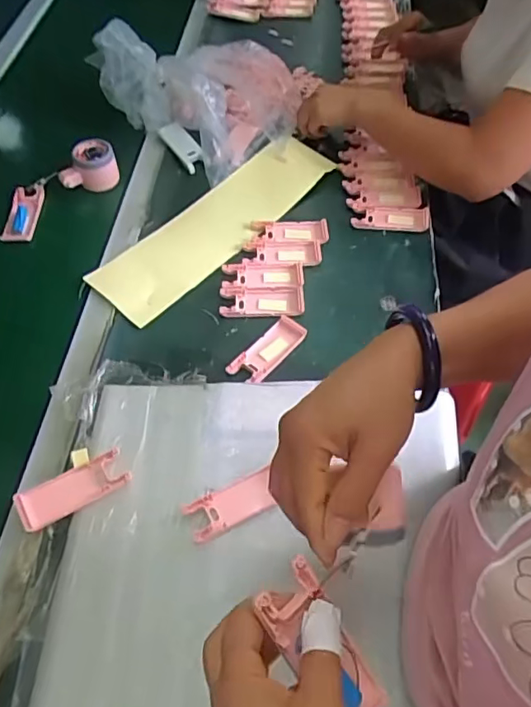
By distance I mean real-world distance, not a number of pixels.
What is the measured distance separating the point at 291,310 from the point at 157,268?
185 millimetres

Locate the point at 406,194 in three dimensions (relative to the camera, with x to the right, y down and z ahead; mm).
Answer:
(206, -231, 783)

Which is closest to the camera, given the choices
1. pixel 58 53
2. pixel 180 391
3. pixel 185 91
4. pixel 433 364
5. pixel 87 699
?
pixel 433 364

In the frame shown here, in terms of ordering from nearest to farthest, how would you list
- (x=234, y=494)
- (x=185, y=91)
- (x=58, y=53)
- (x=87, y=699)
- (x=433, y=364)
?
(x=433, y=364), (x=87, y=699), (x=234, y=494), (x=185, y=91), (x=58, y=53)

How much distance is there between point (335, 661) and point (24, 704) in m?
0.322

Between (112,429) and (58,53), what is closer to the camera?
(112,429)

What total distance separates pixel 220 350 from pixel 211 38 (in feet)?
2.468

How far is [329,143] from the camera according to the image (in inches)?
33.77

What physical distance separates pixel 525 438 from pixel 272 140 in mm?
685

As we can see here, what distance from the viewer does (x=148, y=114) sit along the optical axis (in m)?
0.858

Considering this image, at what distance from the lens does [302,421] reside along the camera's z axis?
312 mm

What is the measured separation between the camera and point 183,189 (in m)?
0.817

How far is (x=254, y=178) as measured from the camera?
2.618 ft

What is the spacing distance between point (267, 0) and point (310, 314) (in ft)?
2.703

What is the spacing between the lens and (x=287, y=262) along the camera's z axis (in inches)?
28.48

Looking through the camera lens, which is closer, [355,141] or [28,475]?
[28,475]

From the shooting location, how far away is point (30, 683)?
1.493 ft

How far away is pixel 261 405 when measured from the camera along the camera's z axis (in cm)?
58.6

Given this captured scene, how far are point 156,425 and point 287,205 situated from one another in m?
0.408

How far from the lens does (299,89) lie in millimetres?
943

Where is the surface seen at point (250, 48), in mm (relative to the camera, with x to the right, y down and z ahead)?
(-26, -518, 913)

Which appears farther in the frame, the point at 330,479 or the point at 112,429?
the point at 112,429

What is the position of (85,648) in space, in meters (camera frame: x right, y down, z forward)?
(-0.156, 0.256, 0.467)
